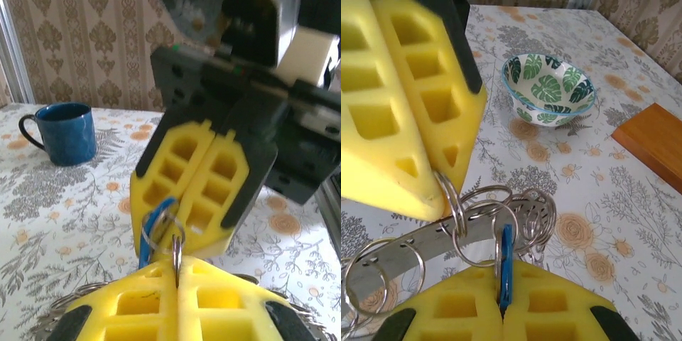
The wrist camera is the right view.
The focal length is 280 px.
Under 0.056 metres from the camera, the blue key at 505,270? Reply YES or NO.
NO.

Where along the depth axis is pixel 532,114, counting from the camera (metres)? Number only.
0.326

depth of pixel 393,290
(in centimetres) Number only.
21.5

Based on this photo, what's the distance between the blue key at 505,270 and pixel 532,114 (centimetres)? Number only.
26.9

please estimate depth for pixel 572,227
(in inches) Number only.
11.5

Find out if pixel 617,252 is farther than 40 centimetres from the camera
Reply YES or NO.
NO.

